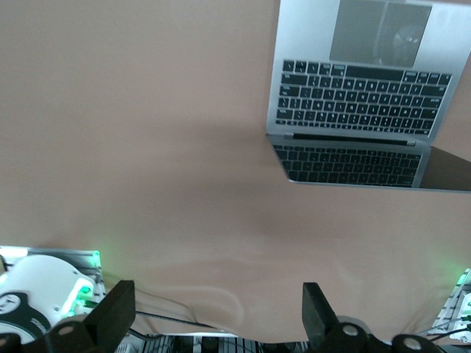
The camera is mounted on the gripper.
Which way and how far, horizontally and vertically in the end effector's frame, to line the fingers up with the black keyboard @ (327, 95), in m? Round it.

The sideways and vertical offset from the gripper's axis to the black keyboard @ (327, 95) is 0.15 metres right and 0.17 metres up.

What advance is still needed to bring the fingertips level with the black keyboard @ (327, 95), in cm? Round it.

Along the tool axis, the black keyboard @ (327, 95) sits beyond the tool tip by 31 centimetres.

